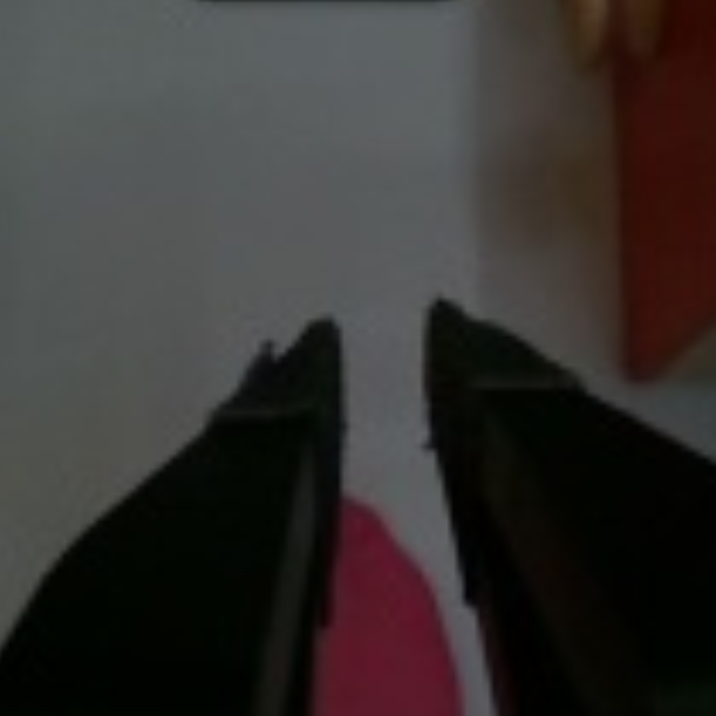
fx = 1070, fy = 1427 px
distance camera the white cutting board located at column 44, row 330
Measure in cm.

26.9 cm.

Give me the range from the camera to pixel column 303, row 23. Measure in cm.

28.4 cm.

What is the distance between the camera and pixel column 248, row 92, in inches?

11.1 in.

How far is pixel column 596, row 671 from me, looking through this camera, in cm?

8.5 cm.

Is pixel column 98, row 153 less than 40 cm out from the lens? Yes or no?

Yes.

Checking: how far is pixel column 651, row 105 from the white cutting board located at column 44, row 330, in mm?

154 mm.

